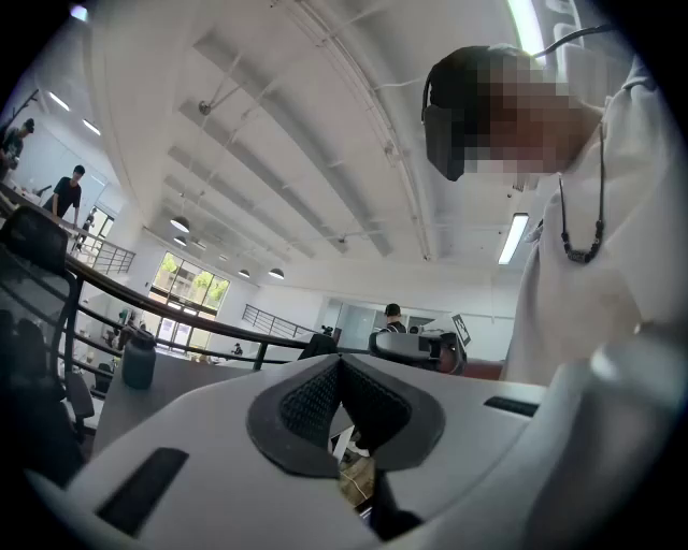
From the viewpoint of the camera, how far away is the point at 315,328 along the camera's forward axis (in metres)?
4.419

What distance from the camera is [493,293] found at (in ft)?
8.282

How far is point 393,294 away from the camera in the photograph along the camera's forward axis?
371.1 cm
